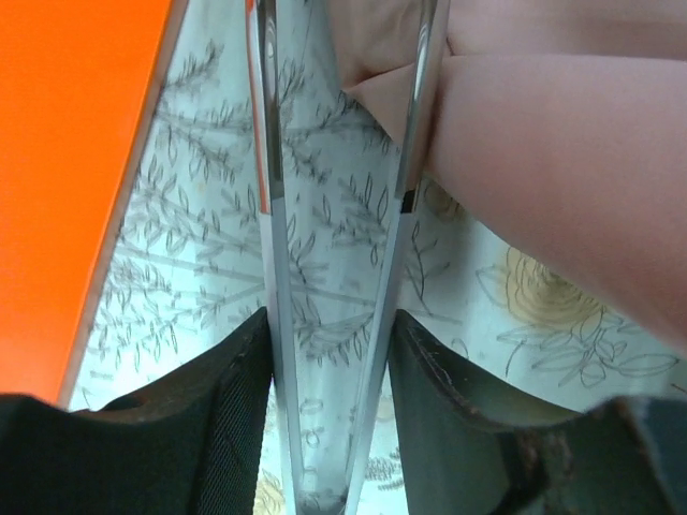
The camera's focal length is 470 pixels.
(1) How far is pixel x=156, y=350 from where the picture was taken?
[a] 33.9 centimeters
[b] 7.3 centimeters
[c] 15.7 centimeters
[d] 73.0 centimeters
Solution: [c]
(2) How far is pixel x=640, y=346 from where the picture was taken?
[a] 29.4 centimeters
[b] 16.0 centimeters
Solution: [b]
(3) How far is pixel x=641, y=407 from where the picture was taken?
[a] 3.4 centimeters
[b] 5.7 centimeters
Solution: [a]
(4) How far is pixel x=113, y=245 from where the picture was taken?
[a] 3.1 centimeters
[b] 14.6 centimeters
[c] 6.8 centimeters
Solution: [b]
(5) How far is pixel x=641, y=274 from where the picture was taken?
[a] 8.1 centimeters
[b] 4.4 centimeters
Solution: [a]
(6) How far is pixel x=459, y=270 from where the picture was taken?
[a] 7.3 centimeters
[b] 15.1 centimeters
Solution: [b]
